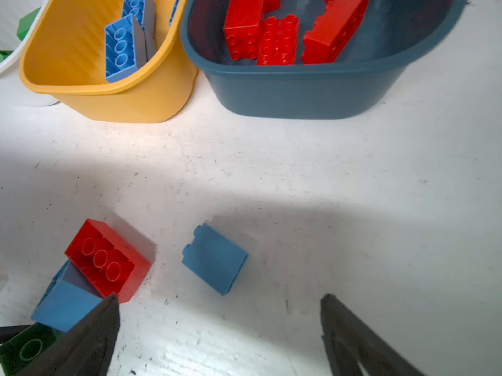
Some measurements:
Compared with the square green brick at column 21, row 350, the yellow container at column 63, row 53 is, in distance from the camera, farther.
Taking the blue brick at column 214, row 257 as reference, the yellow container at column 63, row 53 appears on the left side in the photo.
Left/right direction to push the square green brick at column 21, row 350 to the blue brick at column 214, row 257: right.
For the long blue lego at column 124, row 32 versus the blue brick at column 214, row 257 in the camera frame, the vertical direction is up.
